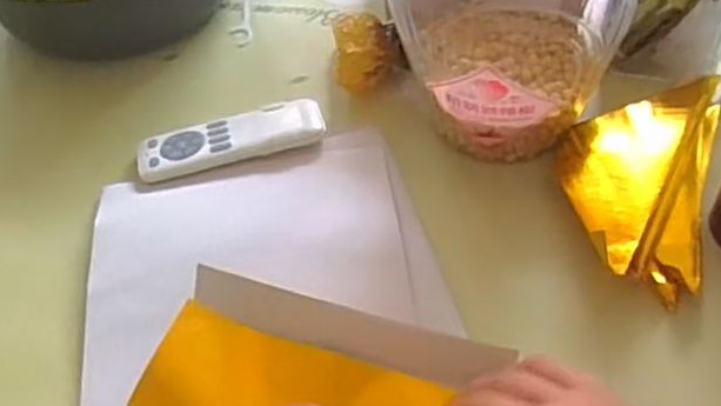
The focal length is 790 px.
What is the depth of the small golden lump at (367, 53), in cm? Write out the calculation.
Endpoints: (362, 12), (362, 95)
True size ≈ 6.2 cm
Size in pixels = 95 - 12 = 83 px
Depth = focal length × true size / size in pixels = 790 × 6.2 / 83 = 59.0 cm
